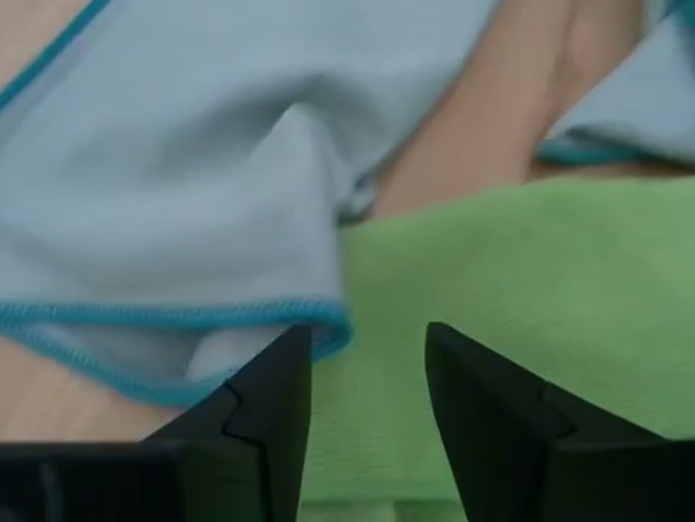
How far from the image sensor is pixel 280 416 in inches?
2.73

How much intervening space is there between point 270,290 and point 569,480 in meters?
0.11

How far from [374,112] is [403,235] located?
84mm

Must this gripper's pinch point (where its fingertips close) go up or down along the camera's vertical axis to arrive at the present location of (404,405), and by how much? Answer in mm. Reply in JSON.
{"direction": "down", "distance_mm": 24}

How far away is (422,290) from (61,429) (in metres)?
0.13

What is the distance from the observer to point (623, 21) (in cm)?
26.1

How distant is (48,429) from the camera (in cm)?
14.8

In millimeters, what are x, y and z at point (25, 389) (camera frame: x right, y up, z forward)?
(-108, -43, 151)

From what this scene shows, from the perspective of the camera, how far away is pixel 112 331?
16.2cm

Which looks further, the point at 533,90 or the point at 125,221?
the point at 533,90

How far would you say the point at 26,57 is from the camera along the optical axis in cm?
19.8

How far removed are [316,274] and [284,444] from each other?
3.04 inches

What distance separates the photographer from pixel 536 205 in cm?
16.0

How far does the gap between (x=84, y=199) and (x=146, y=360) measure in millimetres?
70

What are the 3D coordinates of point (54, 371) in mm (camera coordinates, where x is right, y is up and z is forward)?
(-100, -38, 154)

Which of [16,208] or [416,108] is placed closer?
[16,208]

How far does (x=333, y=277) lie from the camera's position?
0.480 ft

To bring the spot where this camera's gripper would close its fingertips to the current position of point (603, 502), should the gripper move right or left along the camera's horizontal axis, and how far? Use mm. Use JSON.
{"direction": "right", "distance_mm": 22}

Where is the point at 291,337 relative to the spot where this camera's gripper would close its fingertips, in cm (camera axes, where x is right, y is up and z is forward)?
(-1.7, 0.4, -1.4)

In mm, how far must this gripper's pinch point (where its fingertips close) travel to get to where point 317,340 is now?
36

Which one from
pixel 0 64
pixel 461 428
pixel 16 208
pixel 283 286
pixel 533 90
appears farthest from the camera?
pixel 533 90

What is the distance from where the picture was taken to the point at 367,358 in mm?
143

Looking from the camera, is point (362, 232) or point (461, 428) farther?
point (362, 232)

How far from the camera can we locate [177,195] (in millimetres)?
185

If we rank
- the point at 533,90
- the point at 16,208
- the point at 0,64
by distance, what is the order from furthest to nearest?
the point at 533,90, the point at 0,64, the point at 16,208

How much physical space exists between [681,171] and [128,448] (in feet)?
0.85

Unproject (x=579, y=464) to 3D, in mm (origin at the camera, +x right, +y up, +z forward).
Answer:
(26, -23, 54)
